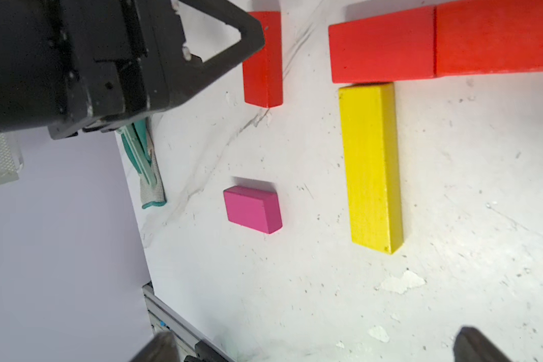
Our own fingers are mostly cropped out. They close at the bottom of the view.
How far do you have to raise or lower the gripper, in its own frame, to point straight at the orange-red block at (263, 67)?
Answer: Up by 0.032 metres.
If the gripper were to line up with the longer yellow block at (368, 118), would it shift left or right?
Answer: Right.
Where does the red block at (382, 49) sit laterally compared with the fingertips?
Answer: Right by 0.032 metres.
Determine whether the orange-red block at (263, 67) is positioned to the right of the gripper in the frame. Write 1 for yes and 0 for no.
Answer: 0
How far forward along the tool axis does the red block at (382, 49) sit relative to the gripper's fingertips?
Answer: 0.110 metres.
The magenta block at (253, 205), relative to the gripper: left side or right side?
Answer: Left.
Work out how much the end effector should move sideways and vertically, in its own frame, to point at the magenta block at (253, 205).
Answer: Left by 0.051 metres, then down by 0.073 metres.
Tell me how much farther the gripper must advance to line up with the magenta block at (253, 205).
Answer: 0.171 metres.
